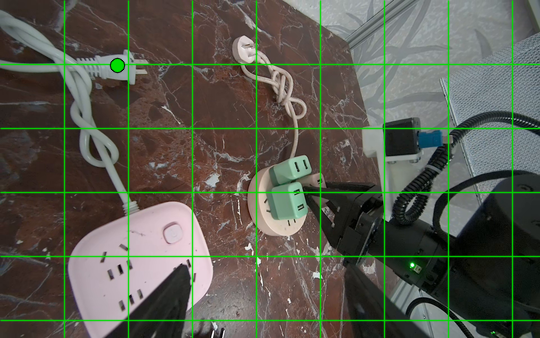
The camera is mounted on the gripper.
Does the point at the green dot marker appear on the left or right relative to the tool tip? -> Left!
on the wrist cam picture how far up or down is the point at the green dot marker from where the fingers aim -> Nudge it 3.5 inches up.
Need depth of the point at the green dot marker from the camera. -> About 7.3 inches from the camera.
